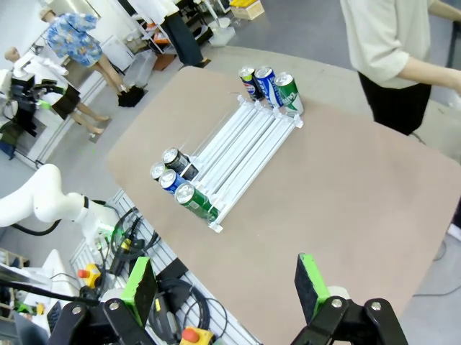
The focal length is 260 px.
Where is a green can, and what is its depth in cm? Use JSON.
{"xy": [188, 195], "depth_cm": 57.4}
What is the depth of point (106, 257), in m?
0.953
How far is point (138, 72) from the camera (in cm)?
307.1
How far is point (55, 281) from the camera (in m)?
0.960
